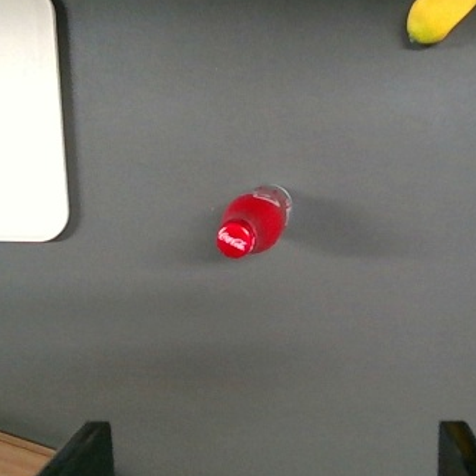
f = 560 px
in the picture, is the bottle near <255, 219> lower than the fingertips no
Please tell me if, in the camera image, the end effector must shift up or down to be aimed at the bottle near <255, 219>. up
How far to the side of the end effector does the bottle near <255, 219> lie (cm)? left by 3.0
